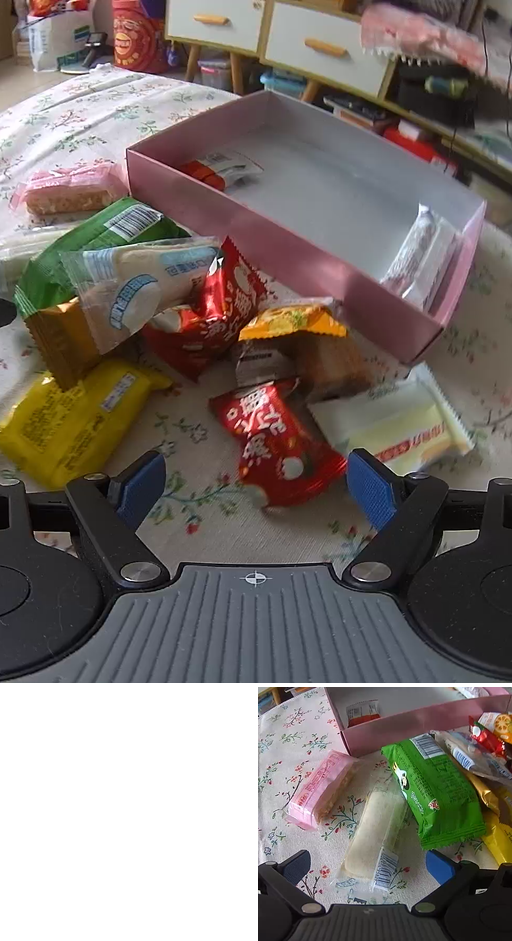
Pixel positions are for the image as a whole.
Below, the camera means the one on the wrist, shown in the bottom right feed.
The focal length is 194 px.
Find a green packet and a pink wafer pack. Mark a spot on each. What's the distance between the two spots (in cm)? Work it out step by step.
Green packet: pixel (432, 791), depth ≈ 13.5 cm
Pink wafer pack: pixel (320, 789), depth ≈ 18.0 cm
Offset in the image plane ≈ 9.2 cm
Depth offset = 18.0 - 13.5 = 4.5 cm
Straight-line distance = sqrt(offset in the image plane^2 + depth offset^2) = sqrt(9.2^2 + 4.5^2) = 10.2 cm
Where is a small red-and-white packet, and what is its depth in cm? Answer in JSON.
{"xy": [363, 714], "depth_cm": 24.2}
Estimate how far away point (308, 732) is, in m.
0.270
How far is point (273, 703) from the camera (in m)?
0.912
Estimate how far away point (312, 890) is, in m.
0.164
